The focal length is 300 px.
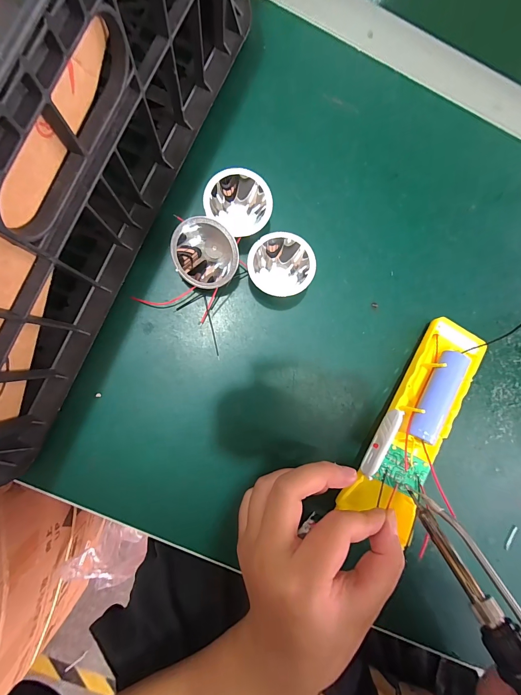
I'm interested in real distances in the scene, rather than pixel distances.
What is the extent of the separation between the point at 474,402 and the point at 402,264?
0.404 feet

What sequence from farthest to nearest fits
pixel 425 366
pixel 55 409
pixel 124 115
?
1. pixel 425 366
2. pixel 55 409
3. pixel 124 115

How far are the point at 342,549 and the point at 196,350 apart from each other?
0.153m

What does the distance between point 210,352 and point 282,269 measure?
0.078 m

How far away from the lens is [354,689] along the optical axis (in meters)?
0.215

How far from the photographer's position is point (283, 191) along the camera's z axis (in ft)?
0.756

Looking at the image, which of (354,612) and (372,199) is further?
(372,199)

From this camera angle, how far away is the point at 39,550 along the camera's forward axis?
1.500ft

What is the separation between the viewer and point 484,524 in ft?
0.764

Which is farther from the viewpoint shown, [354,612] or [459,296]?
[459,296]

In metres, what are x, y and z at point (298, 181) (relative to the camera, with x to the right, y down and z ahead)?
(0.029, -0.129, 0.232)

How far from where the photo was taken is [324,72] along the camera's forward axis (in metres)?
0.232

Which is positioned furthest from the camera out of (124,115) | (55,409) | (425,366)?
(425,366)

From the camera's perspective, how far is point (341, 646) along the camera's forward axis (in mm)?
162

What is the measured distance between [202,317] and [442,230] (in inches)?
8.00

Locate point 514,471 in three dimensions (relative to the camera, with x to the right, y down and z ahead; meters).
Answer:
(0.199, 0.097, 0.234)

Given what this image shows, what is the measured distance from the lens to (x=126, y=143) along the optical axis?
20.4 cm

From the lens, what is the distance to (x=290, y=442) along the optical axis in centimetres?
22.7

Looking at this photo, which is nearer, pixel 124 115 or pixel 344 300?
pixel 124 115

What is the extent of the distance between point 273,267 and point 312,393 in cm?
9.8

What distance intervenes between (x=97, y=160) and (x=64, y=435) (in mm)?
172

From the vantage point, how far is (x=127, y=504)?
0.700ft

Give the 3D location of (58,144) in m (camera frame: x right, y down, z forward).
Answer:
(-0.088, -0.088, 0.130)
